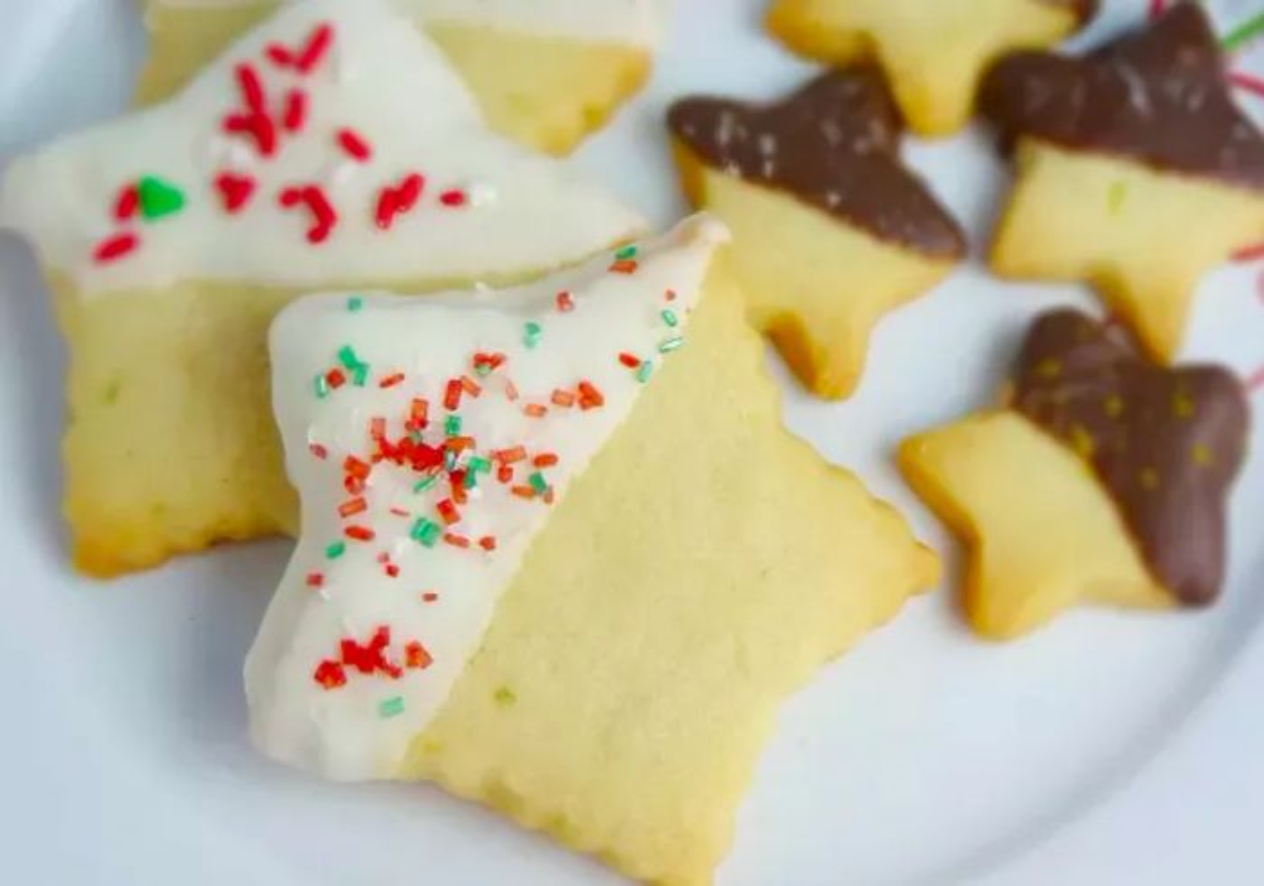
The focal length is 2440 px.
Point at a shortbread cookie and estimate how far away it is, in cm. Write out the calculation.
Pixel: (1087, 480)
Opposite edges: (965, 538), (1246, 405)
Size in pixels = sqrt((1246 - 965)^2 + (538 - 405)^2) = 311 px
Physical size: about 3.7 cm
Depth = focal length * physical size / size in pixels = 2440 * 3.7 / 311 = 29.0 cm
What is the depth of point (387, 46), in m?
0.285
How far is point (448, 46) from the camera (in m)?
0.294
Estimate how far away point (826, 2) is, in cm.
30.1
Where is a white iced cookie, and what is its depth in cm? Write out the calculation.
Pixel: (436, 479)
Opposite edges: (262, 744), (701, 219)
Size in pixels = sqrt((701 - 262)^2 + (744 - 219)^2) = 684 px
Physical size: about 7.6 cm
Depth = focal length * physical size / size in pixels = 2440 * 7.6 / 684 = 27.1 cm
